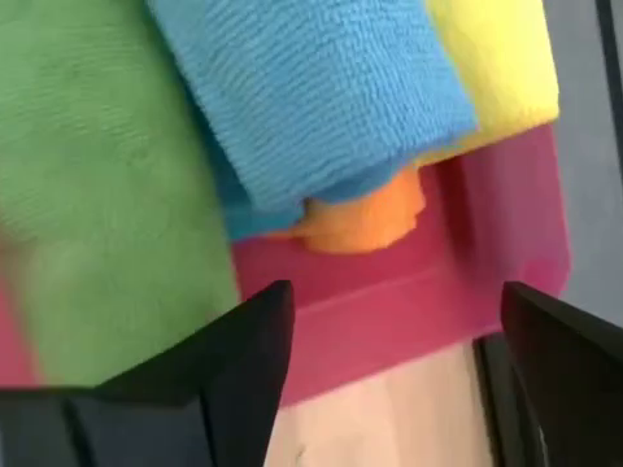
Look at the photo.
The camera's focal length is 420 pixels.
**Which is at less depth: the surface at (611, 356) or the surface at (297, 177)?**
The surface at (611, 356).

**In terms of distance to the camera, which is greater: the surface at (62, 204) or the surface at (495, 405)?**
The surface at (495, 405).

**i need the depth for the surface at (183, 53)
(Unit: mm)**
Around 94 millimeters.

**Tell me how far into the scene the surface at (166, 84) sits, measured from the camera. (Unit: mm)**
Around 105 millimeters.

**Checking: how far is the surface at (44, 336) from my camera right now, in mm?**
Around 100 millimeters.

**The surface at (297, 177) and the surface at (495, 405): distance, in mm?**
Around 186 millimeters.

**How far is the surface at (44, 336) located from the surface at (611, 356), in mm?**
Around 113 millimeters.

